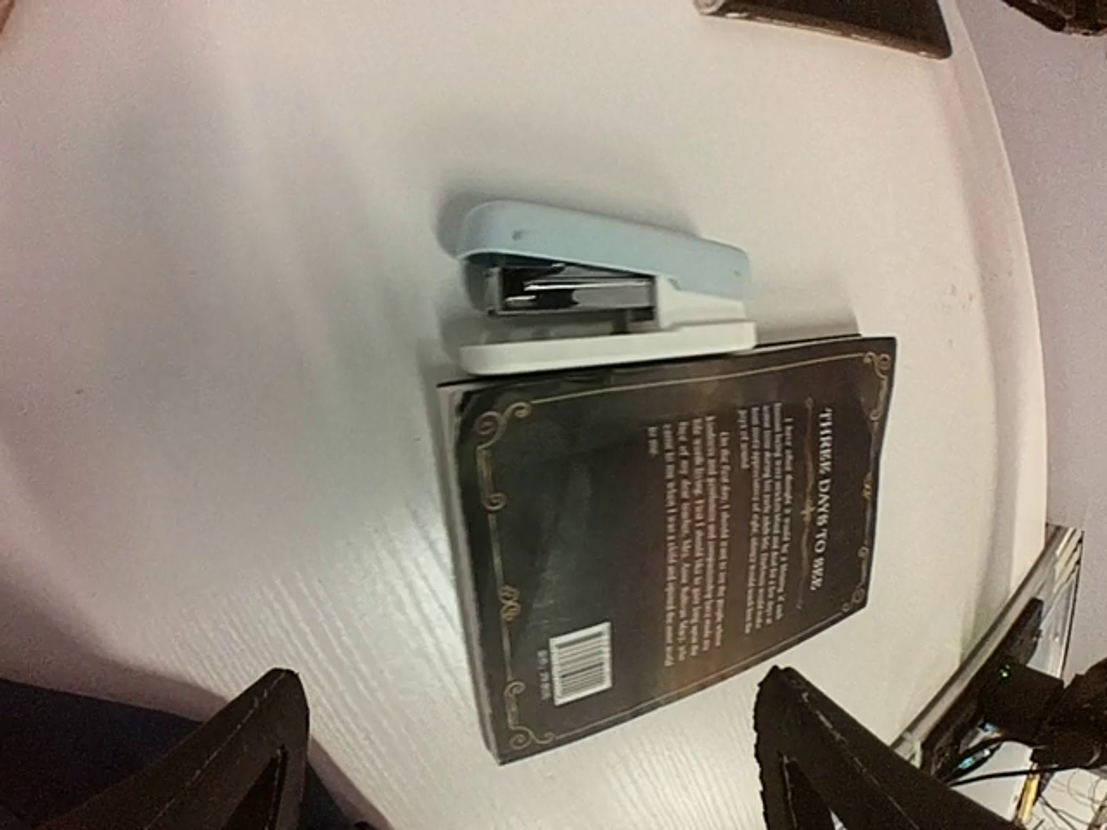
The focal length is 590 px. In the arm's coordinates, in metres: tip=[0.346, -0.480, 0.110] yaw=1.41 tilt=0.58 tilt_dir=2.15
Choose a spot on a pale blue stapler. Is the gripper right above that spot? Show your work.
Pale blue stapler: at (597, 312)
Going straight down, the gripper lands at: (405, 547)
Error right in the picture ≈ 0.058 m
Error up in the picture ≈ 0.075 m
Picture right, in the arm's axes = (cos(yaw), sin(yaw)) = (cos(1.41), sin(1.41)) = (0.160, 0.987)
Picture up, in the arm's axes = (-sin(yaw), cos(yaw)) = (-0.987, 0.160)
Move = error right * picture right + error up * picture up = 0.058 * (0.160, 0.987) + 0.075 * (-0.987, 0.160) = (-0.065, 0.069) m
Goal = tip + move = (0.346, -0.480) + (-0.065, 0.069) = (0.281, -0.411) m
Length of the move = sqrt((-0.065)^2 + 0.069^2) = 0.095 m
Lined up (within 0.02 m)? 0.095 >= 0.02, so no
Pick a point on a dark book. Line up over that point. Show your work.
Dark book: at (666, 536)
Going straight down, the gripper lands at: (405, 547)
Error right in the picture ≈ 0.091 m
Error up in the picture ≈ -0.004 m
Picture right, in the arm's axes = (cos(yaw), sin(yaw)) = (cos(1.41), sin(1.41)) = (0.160, 0.987)
Picture up, in the arm's axes = (-sin(yaw), cos(yaw)) = (-0.987, 0.160)
Move = error right * picture right + error up * picture up = 0.091 * (0.160, 0.987) + (-0.004) * (-0.987, 0.160) = (0.019, 0.089) m
Goal = tip + move = (0.346, -0.480) + (0.019, 0.089) = (0.365, -0.391) m
Length of the move = sqrt(0.019^2 + 0.089^2) = 0.091 m
Lined up before moving (within 0.02 m)? 0.091 >= 0.02, so no
